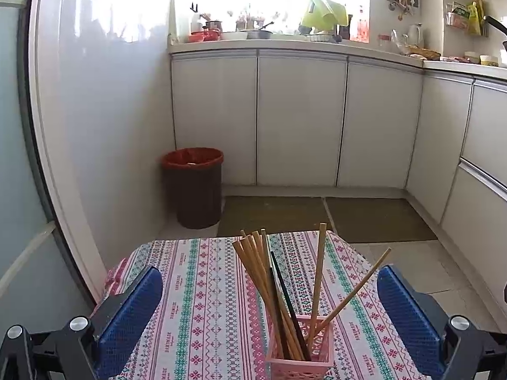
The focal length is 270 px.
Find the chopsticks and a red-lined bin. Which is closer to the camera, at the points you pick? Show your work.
Chopsticks: pixel (271, 292), depth ≈ 29.6 cm
Red-lined bin: pixel (192, 187), depth ≈ 105.1 cm
Compare the depths: 29.6 < 105.1
Answer: chopsticks
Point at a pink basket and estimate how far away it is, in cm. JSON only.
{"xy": [300, 366], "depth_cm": 26.3}
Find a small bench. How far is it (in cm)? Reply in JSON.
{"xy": [194, 348], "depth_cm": 36.9}
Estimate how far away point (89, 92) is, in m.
0.514
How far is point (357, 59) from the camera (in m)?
1.062
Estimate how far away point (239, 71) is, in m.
1.097
